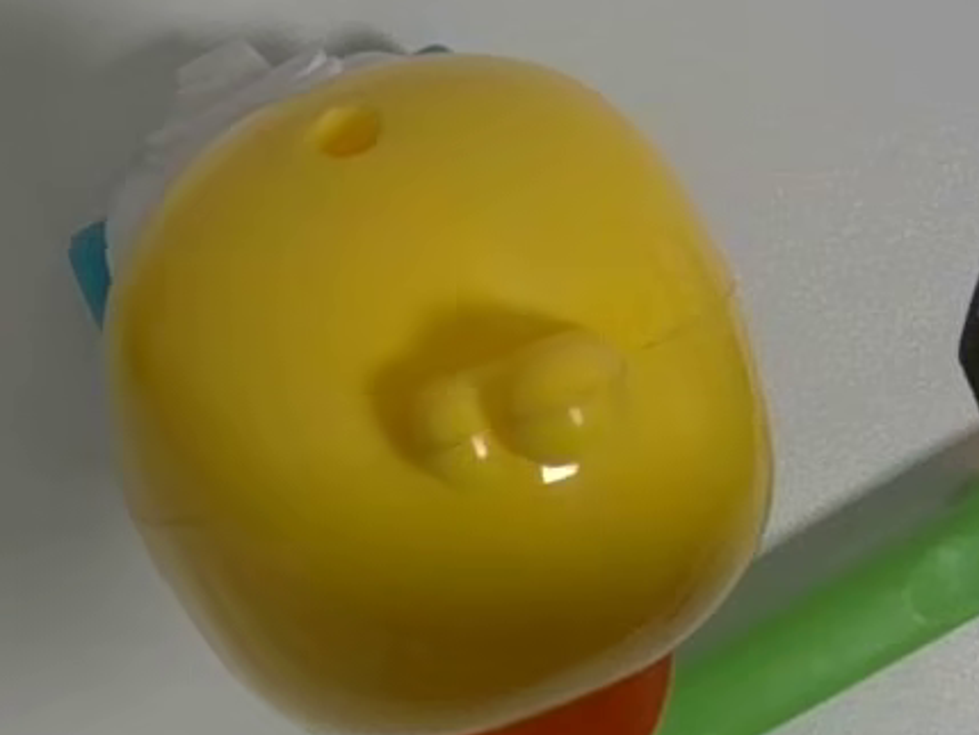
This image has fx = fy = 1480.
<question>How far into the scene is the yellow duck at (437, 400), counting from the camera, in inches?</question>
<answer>Its depth is about 3.4 inches.</answer>
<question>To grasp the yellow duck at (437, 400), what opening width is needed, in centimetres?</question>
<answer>Close to 4.8 centimetres.</answer>
